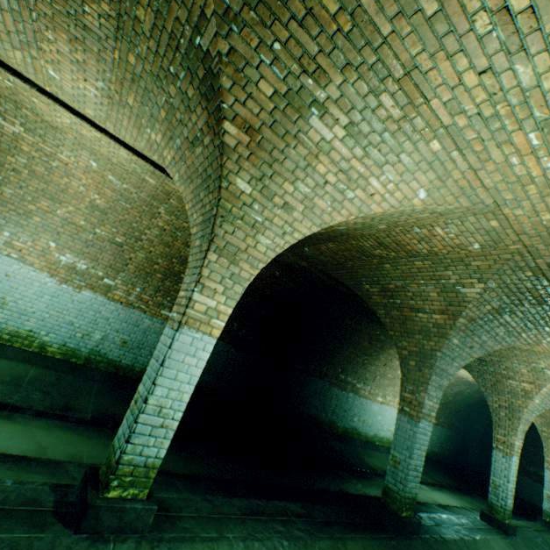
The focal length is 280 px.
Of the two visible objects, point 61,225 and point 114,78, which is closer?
point 114,78

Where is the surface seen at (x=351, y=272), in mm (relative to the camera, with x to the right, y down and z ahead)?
(1727, -60, 6368)

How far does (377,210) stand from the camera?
3.43 metres

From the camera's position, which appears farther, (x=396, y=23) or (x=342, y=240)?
(x=342, y=240)

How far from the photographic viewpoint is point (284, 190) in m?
3.12

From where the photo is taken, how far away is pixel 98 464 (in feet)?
13.4

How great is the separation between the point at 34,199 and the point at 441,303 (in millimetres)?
8537

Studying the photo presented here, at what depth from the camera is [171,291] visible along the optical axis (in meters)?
7.68

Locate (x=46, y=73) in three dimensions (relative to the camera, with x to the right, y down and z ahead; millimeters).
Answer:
(-3197, -2828, 3904)

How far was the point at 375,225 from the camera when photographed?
14.1 ft

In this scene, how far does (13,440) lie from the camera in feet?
13.4

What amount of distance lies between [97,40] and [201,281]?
2.91 m

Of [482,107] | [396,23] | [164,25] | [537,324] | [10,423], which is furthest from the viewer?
[537,324]

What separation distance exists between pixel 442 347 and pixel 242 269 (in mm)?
4385

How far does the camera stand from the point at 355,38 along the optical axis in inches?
85.3

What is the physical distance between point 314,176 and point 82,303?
6367 millimetres

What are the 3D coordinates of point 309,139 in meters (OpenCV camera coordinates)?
(0.34, -1.36, 2.81)

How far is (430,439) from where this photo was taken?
48.1 ft

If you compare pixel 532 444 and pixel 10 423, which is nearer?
pixel 10 423

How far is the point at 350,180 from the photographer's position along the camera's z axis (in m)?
3.14

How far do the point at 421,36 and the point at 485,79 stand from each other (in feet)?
1.89

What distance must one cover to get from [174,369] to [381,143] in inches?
124

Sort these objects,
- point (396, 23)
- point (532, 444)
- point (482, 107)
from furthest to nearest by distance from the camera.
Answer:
point (532, 444)
point (482, 107)
point (396, 23)
